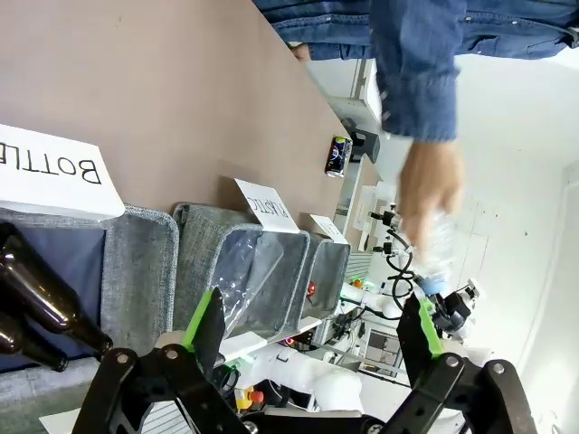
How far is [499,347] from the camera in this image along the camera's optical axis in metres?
2.917

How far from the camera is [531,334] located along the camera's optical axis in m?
2.736

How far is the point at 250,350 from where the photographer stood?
1.791 feet

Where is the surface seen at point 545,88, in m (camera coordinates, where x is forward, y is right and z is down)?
(1.876, 2.027, -1.060)

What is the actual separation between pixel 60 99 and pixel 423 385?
14.12 inches

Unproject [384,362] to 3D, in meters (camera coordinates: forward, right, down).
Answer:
(2.695, 0.861, 1.266)

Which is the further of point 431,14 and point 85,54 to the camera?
point 431,14

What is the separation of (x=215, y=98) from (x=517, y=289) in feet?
12.099

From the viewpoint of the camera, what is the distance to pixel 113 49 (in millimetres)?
289

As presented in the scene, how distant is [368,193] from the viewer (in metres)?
2.145

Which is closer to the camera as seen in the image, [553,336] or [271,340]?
[271,340]

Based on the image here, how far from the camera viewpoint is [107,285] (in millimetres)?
348

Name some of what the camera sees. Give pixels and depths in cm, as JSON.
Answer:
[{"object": "black can", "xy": [339, 156], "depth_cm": 90.7}]

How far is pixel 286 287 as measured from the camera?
0.656 m

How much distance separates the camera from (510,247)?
2.996m

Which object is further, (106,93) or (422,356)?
(106,93)

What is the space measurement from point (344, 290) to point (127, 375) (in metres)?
2.024

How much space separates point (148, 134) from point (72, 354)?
0.290 meters
